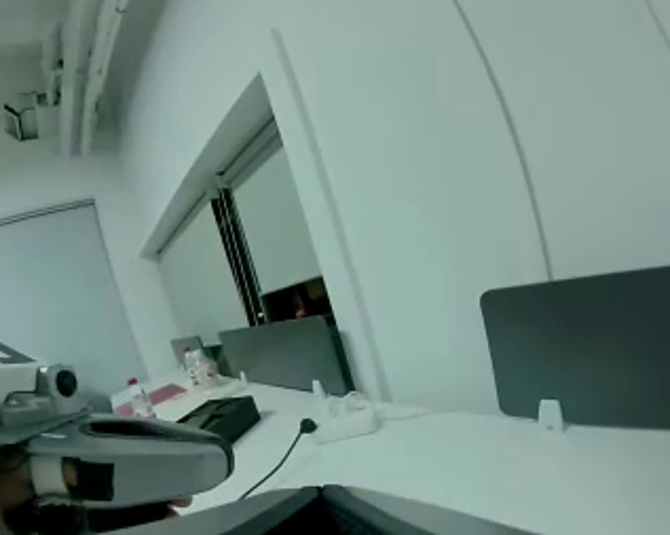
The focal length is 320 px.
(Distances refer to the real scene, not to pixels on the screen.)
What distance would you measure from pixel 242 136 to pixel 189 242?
96.9cm

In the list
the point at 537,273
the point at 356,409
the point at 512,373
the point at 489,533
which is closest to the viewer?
the point at 489,533

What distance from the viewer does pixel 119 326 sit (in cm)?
224.8

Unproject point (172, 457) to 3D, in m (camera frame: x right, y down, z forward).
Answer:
(-0.080, 0.090, 0.125)

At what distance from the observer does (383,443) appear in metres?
0.566

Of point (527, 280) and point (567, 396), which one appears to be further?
point (527, 280)

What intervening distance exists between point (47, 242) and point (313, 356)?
8.327ft

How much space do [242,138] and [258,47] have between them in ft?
1.443

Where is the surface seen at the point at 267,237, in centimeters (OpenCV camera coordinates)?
(-30.2, -13.7, 142.6)

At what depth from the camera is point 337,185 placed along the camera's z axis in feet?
2.772

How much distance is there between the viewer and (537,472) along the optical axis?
13.95 inches

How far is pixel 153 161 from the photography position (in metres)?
1.827

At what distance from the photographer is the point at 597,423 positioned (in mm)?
384

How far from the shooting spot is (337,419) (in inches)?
25.94

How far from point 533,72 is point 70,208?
302.4cm

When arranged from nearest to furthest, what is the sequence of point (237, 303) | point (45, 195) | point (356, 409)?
1. point (356, 409)
2. point (237, 303)
3. point (45, 195)

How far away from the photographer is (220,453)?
5.48 inches

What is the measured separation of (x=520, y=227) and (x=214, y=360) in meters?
2.068

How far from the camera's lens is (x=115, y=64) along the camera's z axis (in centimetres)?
203.8

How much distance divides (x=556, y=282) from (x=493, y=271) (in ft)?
0.601

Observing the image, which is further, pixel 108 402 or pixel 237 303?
pixel 108 402

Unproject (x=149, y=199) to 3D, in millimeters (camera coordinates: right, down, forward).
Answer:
(-1269, -507, 2028)
